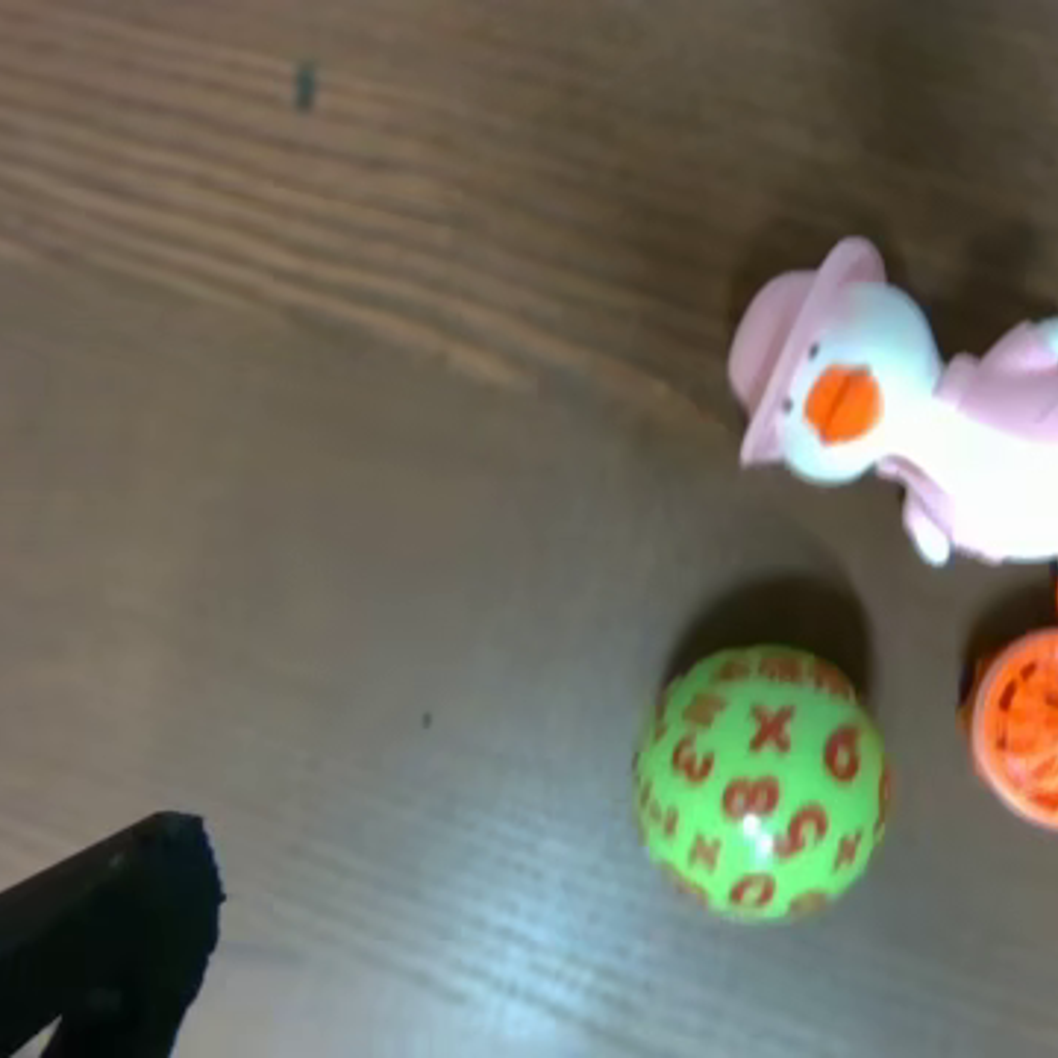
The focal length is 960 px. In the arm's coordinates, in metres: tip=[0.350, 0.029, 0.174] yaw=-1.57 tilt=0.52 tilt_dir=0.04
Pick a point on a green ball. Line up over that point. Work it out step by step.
Green ball: pixel (762, 774)
Going straight down, the gripper lands at: (666, 705)
Error right in the image: about 0.022 m
Error up in the image: about -0.013 m
Image right, in the arm's axes = (cos(yaw), sin(yaw)) = (cos(-1.57), sin(-1.57)) = (0.001, -1.000)
Image up, in the arm's axes = (-sin(yaw), cos(yaw)) = (1.000, 0.001)
Move = error right * image right + error up * image up = 0.022 * (0.001, -1.000) + (-0.013) * (1.000, 0.001) = (-0.013, -0.022) m
Goal = tip + move = (0.350, 0.029) + (-0.013, -0.022) = (0.337, 0.007) m
Length of the move = sqrt((-0.013)^2 + (-0.022)^2) = 0.026 m
Lined up already (within 0.02 m)? 0.026 >= 0.02, so no
